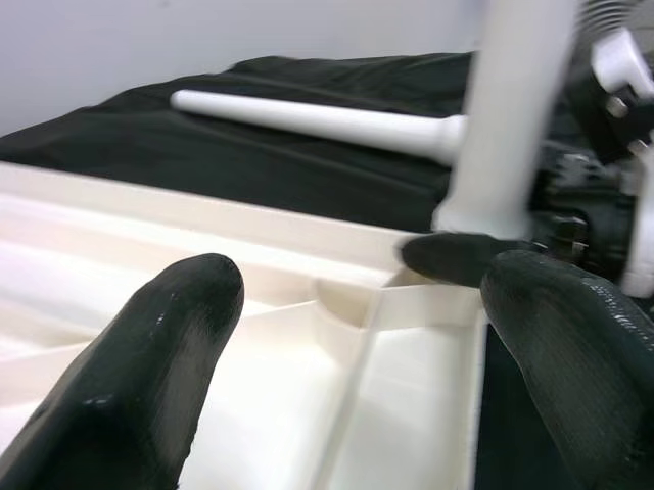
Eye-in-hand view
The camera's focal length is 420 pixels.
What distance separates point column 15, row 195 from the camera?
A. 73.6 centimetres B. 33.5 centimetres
B.
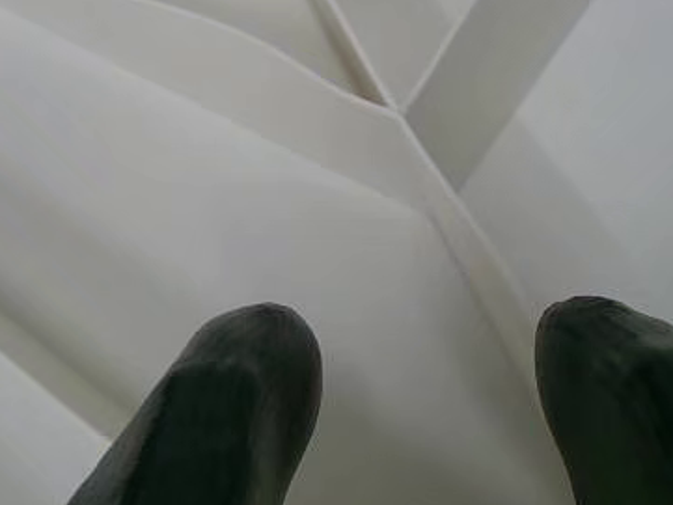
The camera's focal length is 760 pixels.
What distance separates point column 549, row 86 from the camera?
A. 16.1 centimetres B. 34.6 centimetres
A.
